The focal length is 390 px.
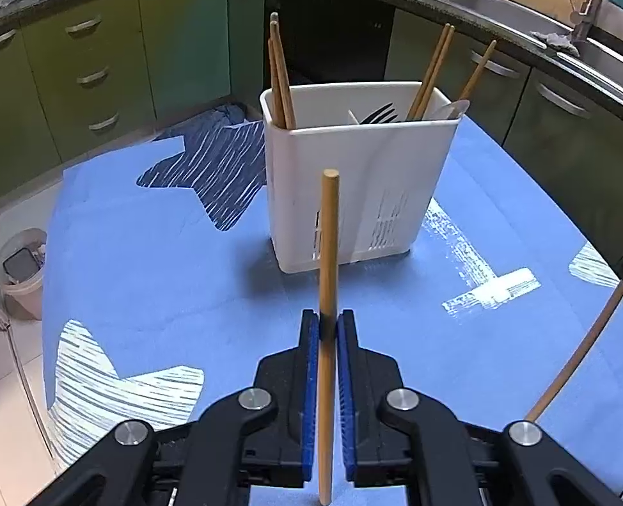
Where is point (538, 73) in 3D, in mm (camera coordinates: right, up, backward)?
(480, 373, -670)

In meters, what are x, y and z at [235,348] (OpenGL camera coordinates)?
(-0.061, -0.077, -0.308)

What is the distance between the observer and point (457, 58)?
0.810 meters

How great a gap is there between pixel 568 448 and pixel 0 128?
174.7cm

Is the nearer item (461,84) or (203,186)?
(203,186)

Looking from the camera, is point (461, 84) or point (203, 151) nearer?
point (203, 151)

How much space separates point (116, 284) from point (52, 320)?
0.250 ft

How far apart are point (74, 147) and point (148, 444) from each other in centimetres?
170.9

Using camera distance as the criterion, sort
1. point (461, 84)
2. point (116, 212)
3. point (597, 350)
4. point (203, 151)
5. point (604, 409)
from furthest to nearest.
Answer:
point (461, 84)
point (203, 151)
point (116, 212)
point (597, 350)
point (604, 409)

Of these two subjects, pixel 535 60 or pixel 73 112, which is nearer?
pixel 535 60

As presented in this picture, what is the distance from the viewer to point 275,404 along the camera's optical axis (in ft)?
0.266

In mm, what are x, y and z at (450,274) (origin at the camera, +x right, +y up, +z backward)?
(135, -22, -366)

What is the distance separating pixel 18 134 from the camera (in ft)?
3.826

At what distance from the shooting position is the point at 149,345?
302mm

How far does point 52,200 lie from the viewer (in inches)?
54.15

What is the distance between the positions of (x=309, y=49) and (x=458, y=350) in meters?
1.182

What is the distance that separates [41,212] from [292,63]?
1.168m

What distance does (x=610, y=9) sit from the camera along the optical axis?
781 millimetres

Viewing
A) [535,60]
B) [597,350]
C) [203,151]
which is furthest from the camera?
[535,60]

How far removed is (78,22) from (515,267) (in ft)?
4.929

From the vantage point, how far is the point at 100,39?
3.793 ft

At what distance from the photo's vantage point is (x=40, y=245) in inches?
40.83

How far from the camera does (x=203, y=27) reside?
4.658 feet
